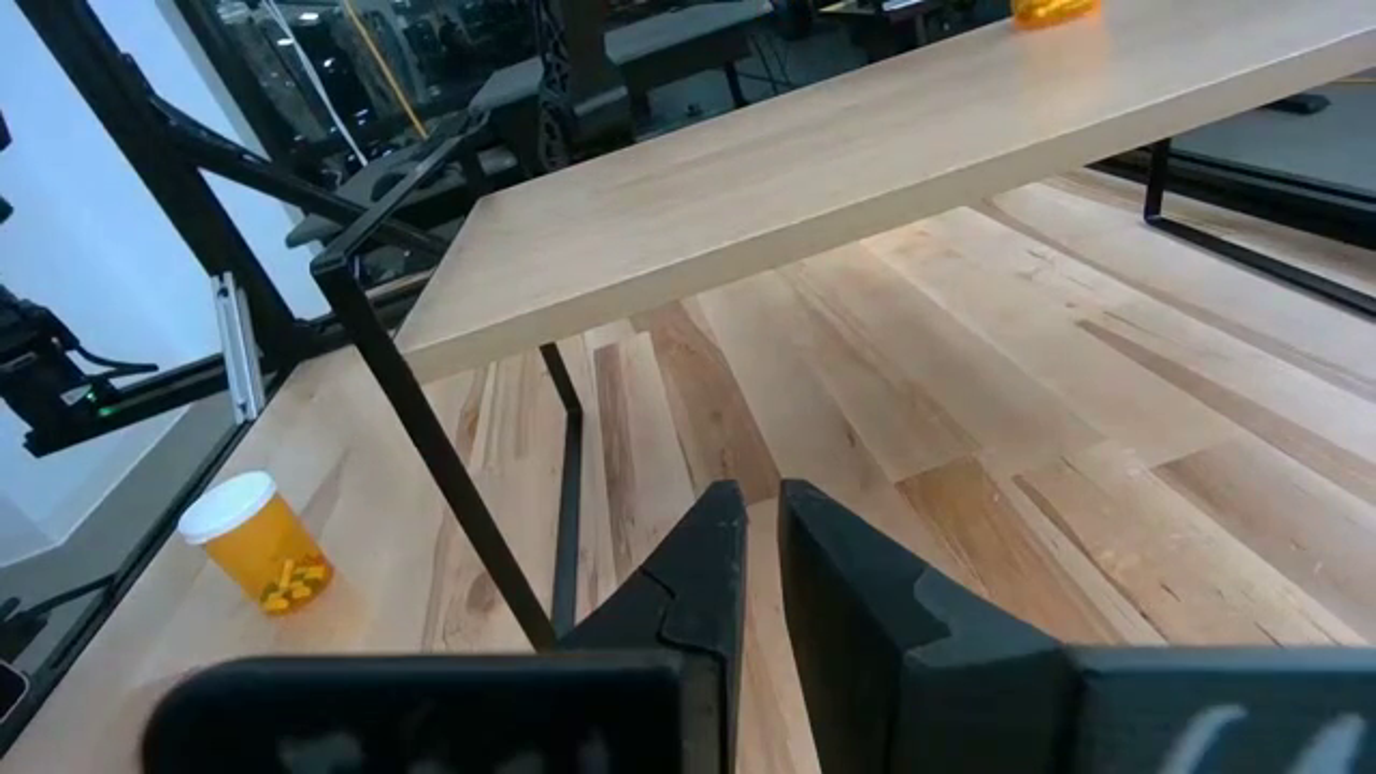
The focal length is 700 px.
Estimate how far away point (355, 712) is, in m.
0.035
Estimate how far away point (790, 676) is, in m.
0.245
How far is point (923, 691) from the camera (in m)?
0.054
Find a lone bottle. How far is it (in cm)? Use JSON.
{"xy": [261, 545], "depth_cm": 34.0}
